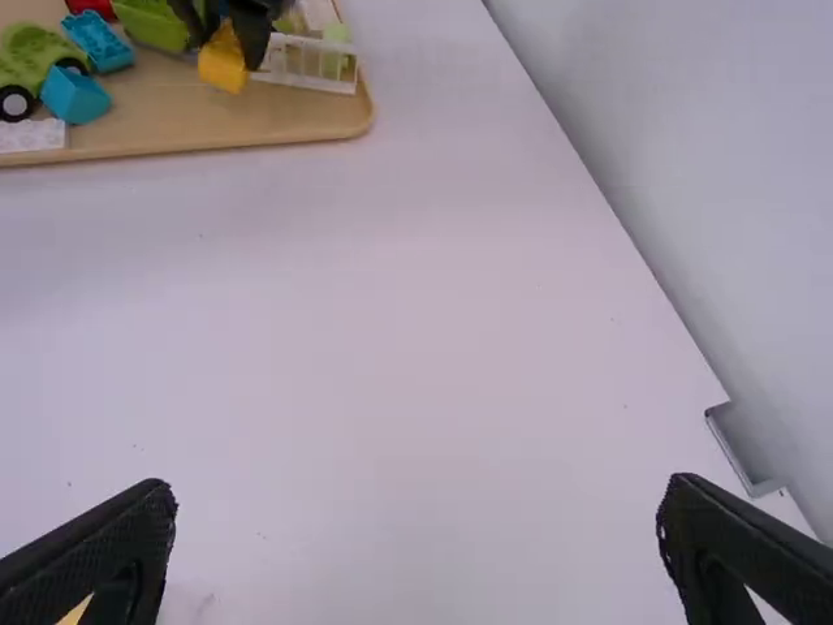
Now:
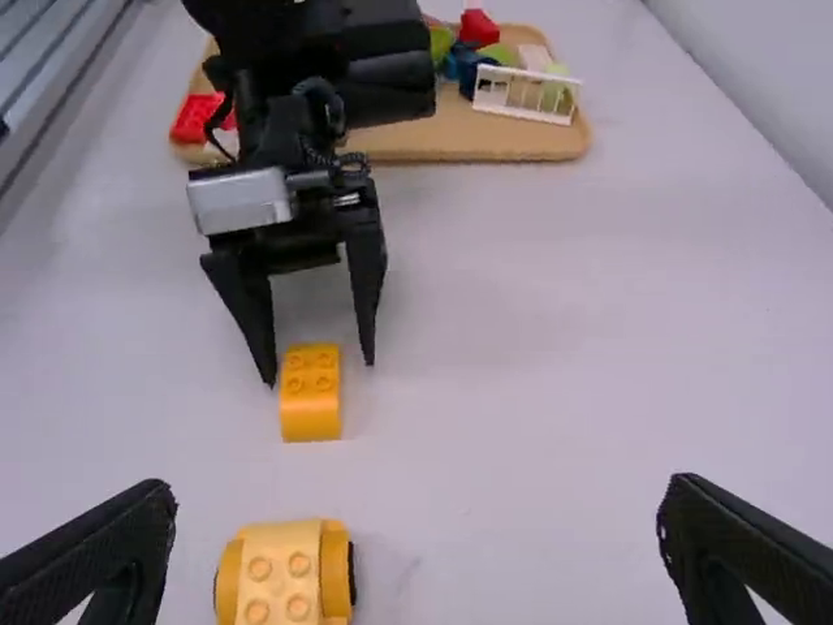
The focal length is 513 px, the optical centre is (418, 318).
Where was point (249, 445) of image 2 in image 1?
[22, 521]
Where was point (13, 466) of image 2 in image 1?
out of view
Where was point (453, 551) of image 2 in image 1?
[244, 579]
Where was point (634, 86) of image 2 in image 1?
[424, 39]
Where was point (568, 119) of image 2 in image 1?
[352, 87]
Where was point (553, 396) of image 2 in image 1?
[335, 407]
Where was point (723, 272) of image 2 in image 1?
[494, 252]
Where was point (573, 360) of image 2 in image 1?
[354, 366]
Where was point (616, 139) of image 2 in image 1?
[403, 108]
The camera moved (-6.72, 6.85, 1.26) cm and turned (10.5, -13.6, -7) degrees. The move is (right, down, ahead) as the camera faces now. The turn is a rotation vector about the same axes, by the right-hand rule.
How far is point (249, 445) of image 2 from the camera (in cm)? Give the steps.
In image 1: (22, 521)
Lens distortion: small
With the camera's turn undone = (22, 521) rotated by (-10.5, 13.6, 7) degrees = (143, 558)
Shift in y = 558 − 445 = 113 px
Pixels from centre = 558 − 318 = 240 px
Depth = (focal length × move down − pixels from centre × move ahead) / shift = (513 × 6.85 − 240 × 1.26) / 113 = (3514.05 − 302.4) / 113 = 3211.65 / 113 = 28.4 cm
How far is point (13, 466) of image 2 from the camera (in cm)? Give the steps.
In image 1: out of view, so can't triangulate
Estimated depth ≈ 26.9 cm
